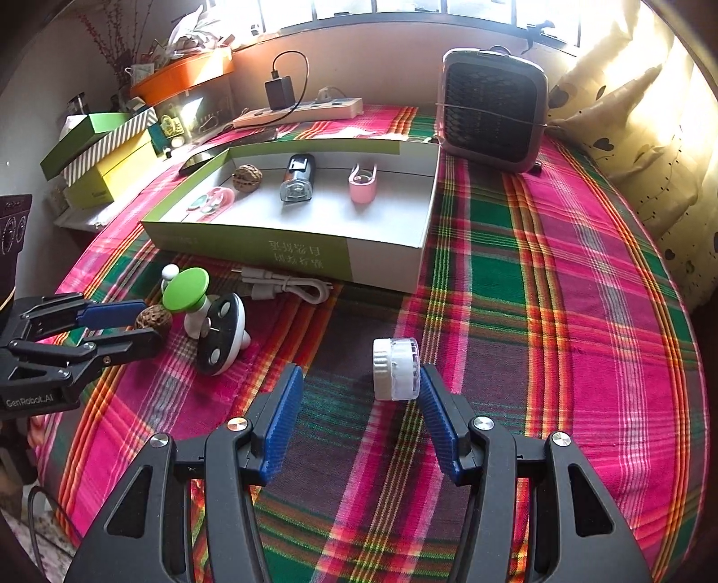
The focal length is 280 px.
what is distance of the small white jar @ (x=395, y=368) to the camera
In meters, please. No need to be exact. About 0.10 meters from the camera.
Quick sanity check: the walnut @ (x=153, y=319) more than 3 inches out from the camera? yes
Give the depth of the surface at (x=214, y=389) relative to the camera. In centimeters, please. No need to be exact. Looks like 13 centimeters.
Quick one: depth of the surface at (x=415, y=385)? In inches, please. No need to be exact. I'd say 4 inches.
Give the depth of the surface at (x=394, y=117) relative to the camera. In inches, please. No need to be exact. The depth is 15 inches.
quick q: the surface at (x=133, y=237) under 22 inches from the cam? yes
